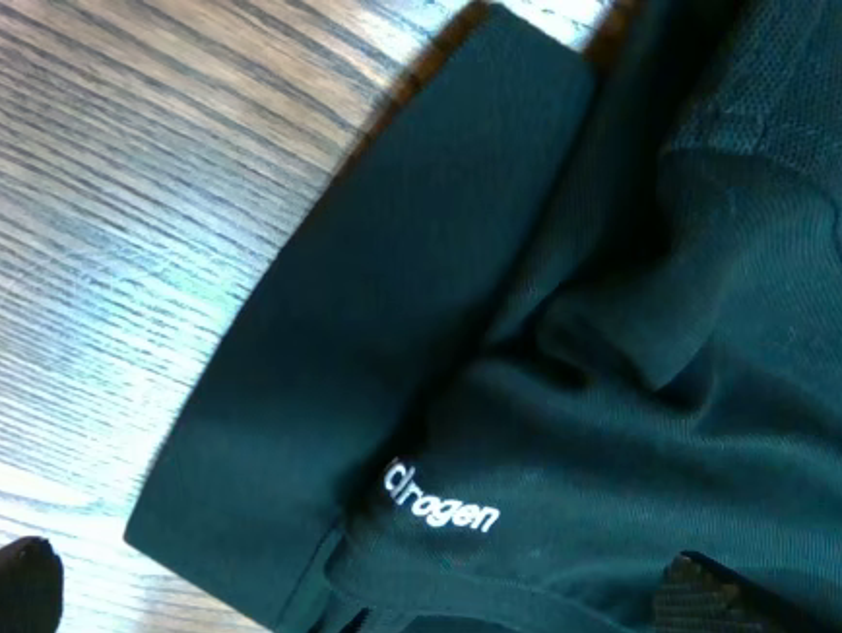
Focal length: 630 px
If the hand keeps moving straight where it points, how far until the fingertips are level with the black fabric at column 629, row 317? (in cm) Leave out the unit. 6.2
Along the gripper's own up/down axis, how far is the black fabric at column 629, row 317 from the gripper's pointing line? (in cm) 1.6 up
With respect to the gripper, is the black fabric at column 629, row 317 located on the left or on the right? right
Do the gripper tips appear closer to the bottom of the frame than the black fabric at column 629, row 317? yes
